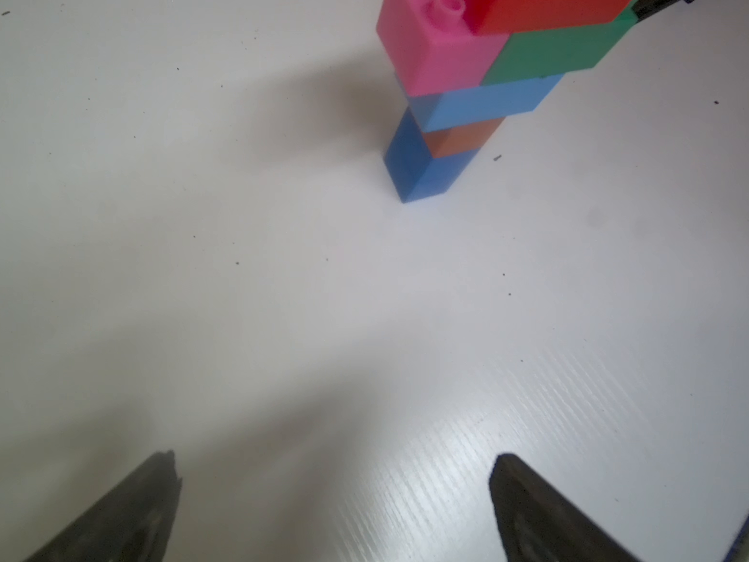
(1) Horizontal alignment with the orange brick at (x=459, y=139) requires moving which way, left or right? Answer in a sentence.
Solution: Relative to the gripper, the orange brick at (x=459, y=139) is on the right.
(2) How far is the pink toy block at (x=440, y=58) from the end effector fingertips? Answer in a sentence.
Solution: From the fingertips, the distance to the pink toy block at (x=440, y=58) comes to 12.5 centimetres.
(3) Does the blue block at (x=424, y=175) appear on the left or right relative to the tool tip? Answer in a sentence.
Solution: The lateral correction needed for the blue block at (x=424, y=175) is to the right.
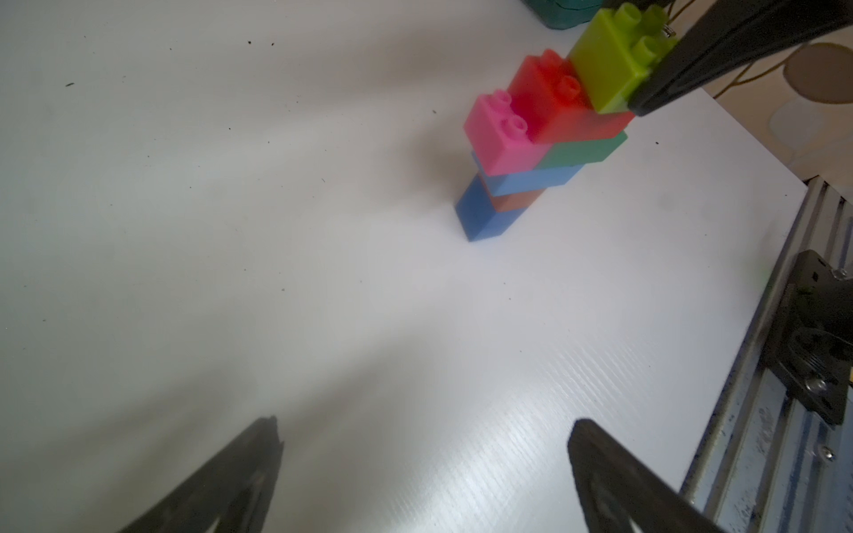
(4) Horizontal alignment with the pink block at (x=496, y=128) requires moving which way, left or right? Answer in a sentence.
Solution: Relative to the gripper, the pink block at (x=496, y=128) is on the right.
(5) How far is the short blue brick at (x=484, y=223) from the end effector fingertips? Answer in a sentence.
Solution: From the fingertips, the distance to the short blue brick at (x=484, y=223) comes to 14.3 centimetres.
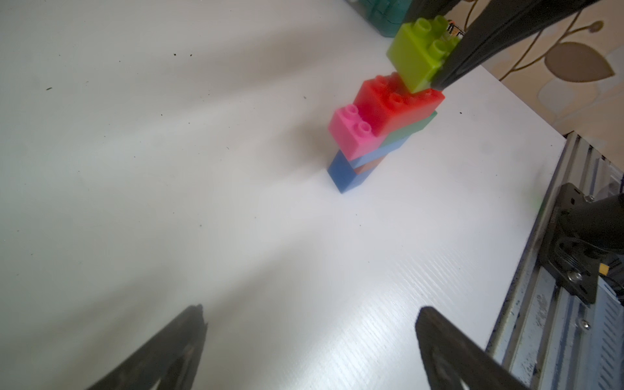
(6) Horizontal alignment with the short blue brick at (x=345, y=177) requires moving which way, left or right? Answer in a sentence.
Solution: Relative to the gripper, the short blue brick at (x=345, y=177) is on the right.
(7) How far is the lime brick at (x=423, y=44) from the end effector fingertips? Answer in a sentence.
Solution: From the fingertips, the distance to the lime brick at (x=423, y=44) comes to 15.4 centimetres.
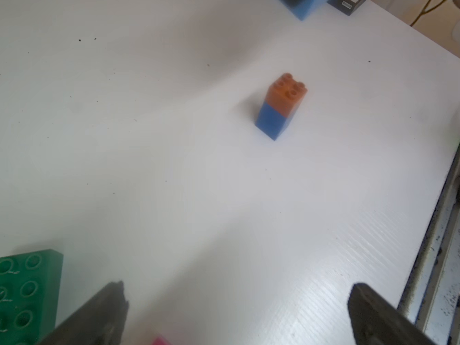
(8) Horizontal alignment with the green brick at (x=23, y=301) requires moving which way, left or right? Answer in a sentence.
Solution: Relative to the gripper, the green brick at (x=23, y=301) is on the left.
